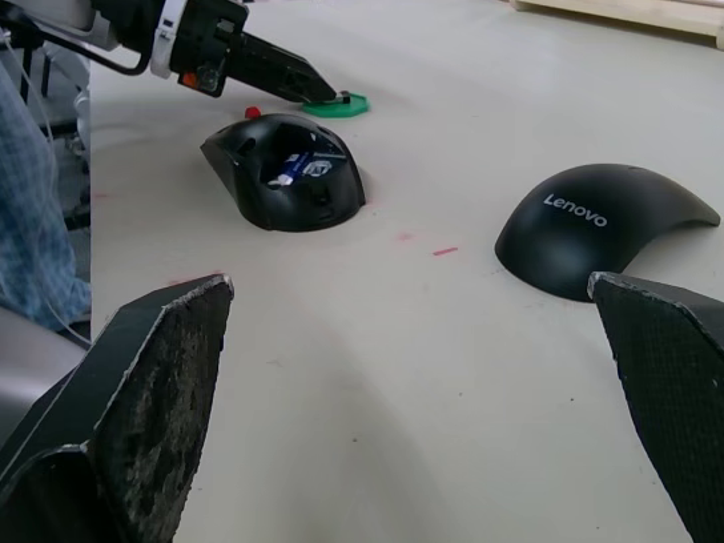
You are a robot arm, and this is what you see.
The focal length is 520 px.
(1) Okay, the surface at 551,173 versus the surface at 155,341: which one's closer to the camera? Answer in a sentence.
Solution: The surface at 155,341 is closer.
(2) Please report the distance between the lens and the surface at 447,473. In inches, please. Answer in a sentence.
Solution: The camera is 5.4 inches from the surface at 447,473.
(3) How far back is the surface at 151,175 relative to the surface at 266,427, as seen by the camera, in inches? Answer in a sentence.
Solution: That's about 5.3 inches.
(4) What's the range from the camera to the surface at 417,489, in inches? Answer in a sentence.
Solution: It's about 5.2 inches away.
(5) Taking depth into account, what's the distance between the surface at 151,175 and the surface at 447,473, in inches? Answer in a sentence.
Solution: That's roughly 8.9 inches.
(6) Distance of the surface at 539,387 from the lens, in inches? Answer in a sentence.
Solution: The surface at 539,387 sits about 6.3 inches away.
